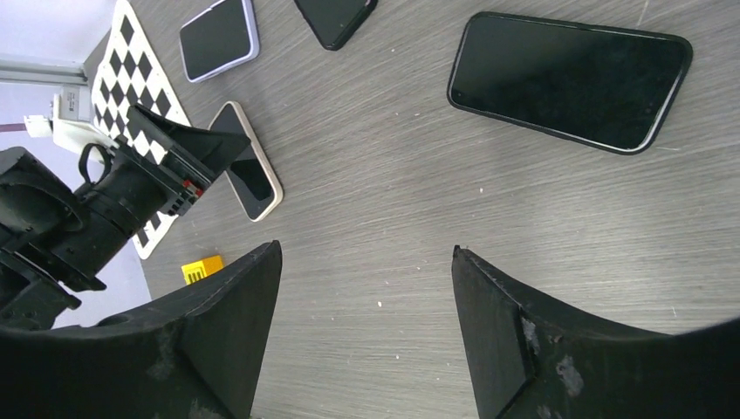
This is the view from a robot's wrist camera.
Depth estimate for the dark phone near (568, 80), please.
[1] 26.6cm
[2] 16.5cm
1

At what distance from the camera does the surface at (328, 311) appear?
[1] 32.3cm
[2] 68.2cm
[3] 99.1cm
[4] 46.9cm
4

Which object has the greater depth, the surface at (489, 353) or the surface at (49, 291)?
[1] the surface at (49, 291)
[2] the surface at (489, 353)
1

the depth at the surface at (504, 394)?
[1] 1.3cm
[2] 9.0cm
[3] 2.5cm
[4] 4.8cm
2

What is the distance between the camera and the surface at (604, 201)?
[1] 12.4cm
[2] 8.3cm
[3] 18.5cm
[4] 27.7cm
4

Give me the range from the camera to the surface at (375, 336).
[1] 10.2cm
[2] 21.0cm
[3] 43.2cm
3

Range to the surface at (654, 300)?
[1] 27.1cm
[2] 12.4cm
1

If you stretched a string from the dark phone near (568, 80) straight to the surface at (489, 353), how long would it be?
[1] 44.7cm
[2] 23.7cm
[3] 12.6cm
2

